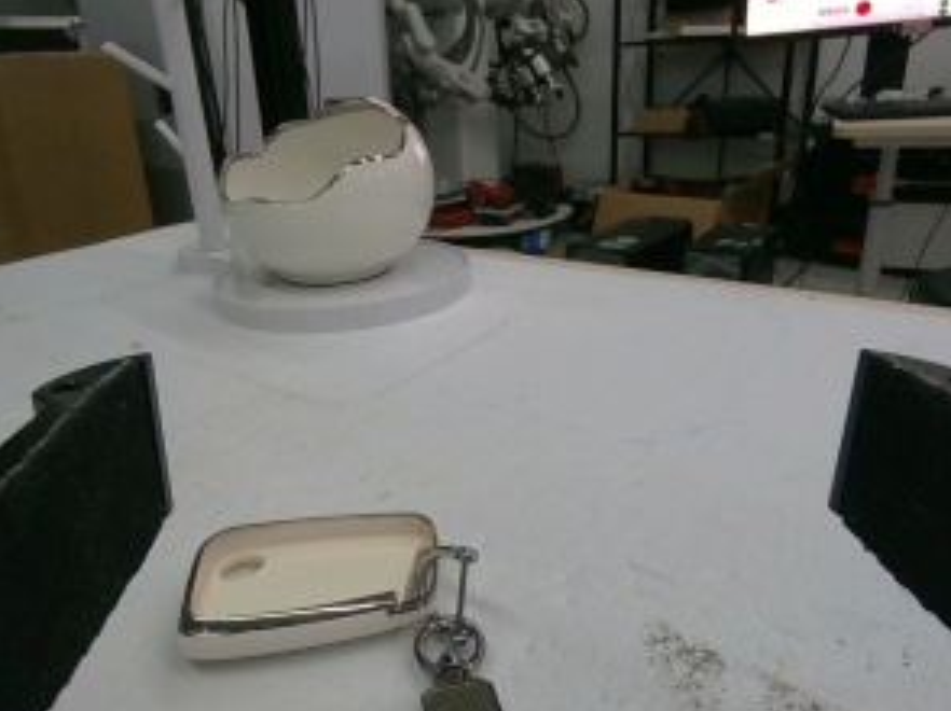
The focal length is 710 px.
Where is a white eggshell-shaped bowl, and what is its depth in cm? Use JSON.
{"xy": [331, 189], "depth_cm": 38.5}
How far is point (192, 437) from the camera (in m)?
0.286
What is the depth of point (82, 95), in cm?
172.0
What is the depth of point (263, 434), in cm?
28.5
